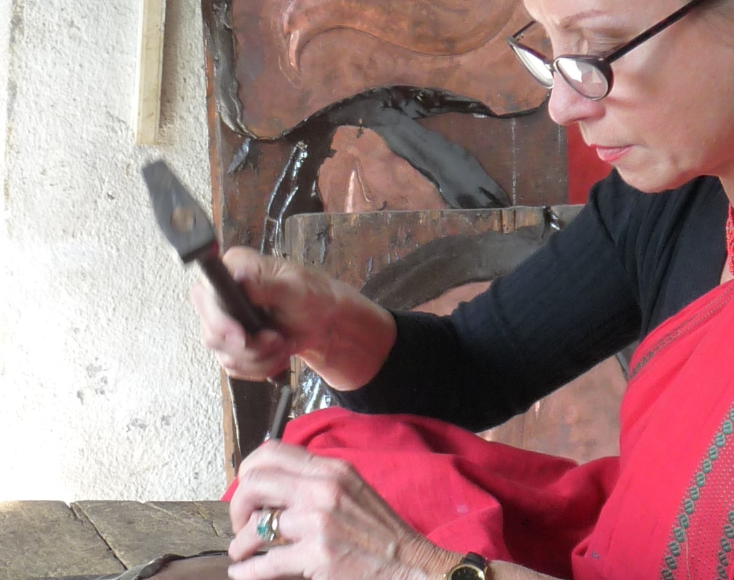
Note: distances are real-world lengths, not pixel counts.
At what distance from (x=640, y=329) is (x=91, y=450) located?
132cm

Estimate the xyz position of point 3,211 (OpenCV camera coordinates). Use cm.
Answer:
(-60, -13, 278)

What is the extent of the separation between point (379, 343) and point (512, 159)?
4.09ft

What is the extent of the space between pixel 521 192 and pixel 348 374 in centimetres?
127

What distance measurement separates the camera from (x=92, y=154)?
9.20 feet

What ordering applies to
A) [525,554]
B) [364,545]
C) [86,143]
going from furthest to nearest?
[86,143], [525,554], [364,545]

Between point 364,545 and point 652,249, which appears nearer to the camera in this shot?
point 364,545

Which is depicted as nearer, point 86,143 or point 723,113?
point 723,113

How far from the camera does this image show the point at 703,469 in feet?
4.75

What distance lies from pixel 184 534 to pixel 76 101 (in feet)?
3.79

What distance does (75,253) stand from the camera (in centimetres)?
284

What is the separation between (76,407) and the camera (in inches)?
114

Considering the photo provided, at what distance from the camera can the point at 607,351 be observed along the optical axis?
6.39ft

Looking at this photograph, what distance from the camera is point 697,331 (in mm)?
1581

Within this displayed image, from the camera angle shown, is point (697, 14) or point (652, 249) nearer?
point (697, 14)

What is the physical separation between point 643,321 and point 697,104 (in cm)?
45

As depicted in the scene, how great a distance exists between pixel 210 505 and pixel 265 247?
0.98 meters

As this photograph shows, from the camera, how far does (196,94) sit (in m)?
2.85

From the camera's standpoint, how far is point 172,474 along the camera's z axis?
9.90 feet

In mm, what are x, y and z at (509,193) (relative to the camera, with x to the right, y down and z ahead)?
(265, -178, 3017)

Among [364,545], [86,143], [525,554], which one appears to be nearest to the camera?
[364,545]

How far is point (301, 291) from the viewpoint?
1770 millimetres

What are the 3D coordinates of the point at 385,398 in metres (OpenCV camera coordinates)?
(0.02, 0.12, 1.87)
